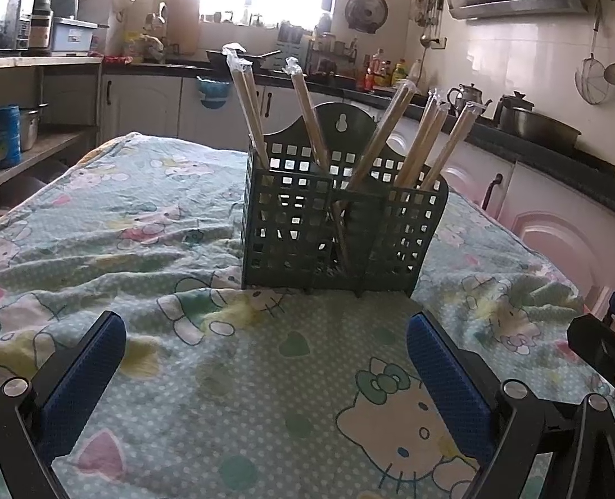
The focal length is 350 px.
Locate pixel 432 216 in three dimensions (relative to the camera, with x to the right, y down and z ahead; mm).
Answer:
(115, -28, 303)

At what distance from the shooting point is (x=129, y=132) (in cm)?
150.7

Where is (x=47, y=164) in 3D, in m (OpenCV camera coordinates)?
(-1.076, -0.343, 1.117)

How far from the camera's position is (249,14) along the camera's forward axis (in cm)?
185.4

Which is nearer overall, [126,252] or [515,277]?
[126,252]

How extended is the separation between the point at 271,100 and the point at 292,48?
66.1 cm

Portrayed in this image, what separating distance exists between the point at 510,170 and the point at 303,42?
179.7cm

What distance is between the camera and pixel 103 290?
0.237m

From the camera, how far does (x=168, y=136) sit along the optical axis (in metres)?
1.569

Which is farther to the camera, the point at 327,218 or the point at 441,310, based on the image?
the point at 441,310

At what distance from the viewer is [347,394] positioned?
213 mm

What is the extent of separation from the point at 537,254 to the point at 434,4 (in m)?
1.936

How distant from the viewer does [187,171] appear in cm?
53.7

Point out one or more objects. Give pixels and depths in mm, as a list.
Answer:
- rumpled Hello Kitty cloth (164,291): 262 mm
- dark green plastic utensil caddy (338,229): 289 mm

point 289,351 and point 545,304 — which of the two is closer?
point 289,351

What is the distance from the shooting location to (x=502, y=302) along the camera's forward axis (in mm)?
331

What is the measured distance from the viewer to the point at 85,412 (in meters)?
0.073

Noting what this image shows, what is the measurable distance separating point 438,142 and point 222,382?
92.5cm
